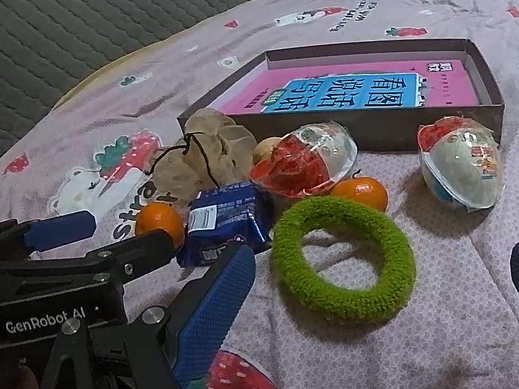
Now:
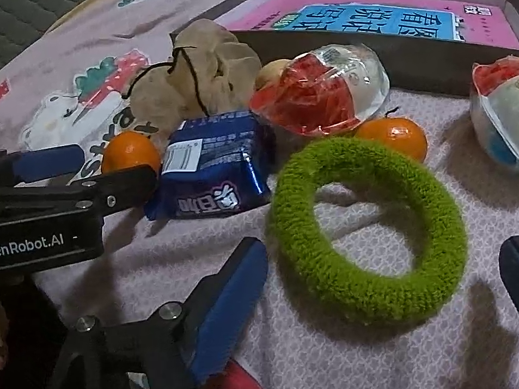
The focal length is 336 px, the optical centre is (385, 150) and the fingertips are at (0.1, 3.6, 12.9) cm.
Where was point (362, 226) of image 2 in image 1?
[341, 260]
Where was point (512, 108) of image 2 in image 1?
[446, 159]
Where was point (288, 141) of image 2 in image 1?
[283, 203]
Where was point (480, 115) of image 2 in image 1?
[424, 167]
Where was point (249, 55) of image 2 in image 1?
[246, 135]
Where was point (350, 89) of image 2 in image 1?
[324, 159]
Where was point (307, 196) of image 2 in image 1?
[296, 239]
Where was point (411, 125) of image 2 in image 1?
[372, 181]
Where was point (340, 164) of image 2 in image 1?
[318, 216]
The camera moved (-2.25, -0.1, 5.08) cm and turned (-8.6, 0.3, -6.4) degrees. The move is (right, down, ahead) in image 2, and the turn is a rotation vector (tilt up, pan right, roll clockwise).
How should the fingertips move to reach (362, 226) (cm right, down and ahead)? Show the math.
Same point in image 1: (341, 260)
Lens distortion: too large to triangulate
Estimated depth ≈ 14.2 cm
Right of the camera = (x − centre x) × depth ÷ focal length = (362 − 385) × 14.2 ÷ 336 = -1.0 cm
Down from the camera = (y − centre y) × depth ÷ focal length = (226 − 150) × 14.2 ÷ 336 = 3.2 cm
From the fingertips = (right, down, depth) − fingertips = (-1.0, 3.2, 14.2) − (0.1, 3.6, 12.9) = (-1.1, -0.4, 1.3) cm
Is that point where the fingertips would close? maybe
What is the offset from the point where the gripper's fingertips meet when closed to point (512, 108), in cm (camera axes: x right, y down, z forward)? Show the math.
Same point in image 1: (446, 159)
Lens distortion: too large to triangulate
Estimated depth ≈ 14.6 cm
Right of the camera ≈ 5.9 cm
Down from the camera ≈ -1.9 cm
From the fingertips = (right, down, depth) − fingertips = (5.9, -1.9, 14.6) − (0.1, 3.6, 12.9) = (5.8, -5.5, 1.7) cm
Is that point where the fingertips would close? no
